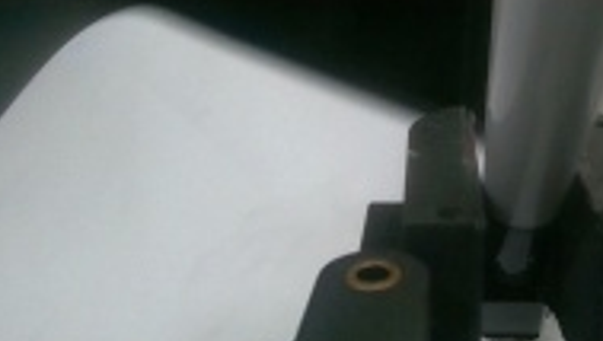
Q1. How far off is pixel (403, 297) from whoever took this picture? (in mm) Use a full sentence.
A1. The camera sees pixel (403, 297) at a depth of 68mm.

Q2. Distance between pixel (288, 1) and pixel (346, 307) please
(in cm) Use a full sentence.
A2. The distance of pixel (288, 1) from pixel (346, 307) is about 127.3cm.

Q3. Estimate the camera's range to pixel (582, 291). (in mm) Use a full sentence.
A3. Pixel (582, 291) sits 77mm from the camera.

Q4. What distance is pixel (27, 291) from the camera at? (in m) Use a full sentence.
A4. Seen from the camera, pixel (27, 291) lies at a depth of 0.186m.

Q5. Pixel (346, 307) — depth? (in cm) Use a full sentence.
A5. The camera sees pixel (346, 307) at a depth of 6.8cm.

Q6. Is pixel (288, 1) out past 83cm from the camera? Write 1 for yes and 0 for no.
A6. 1

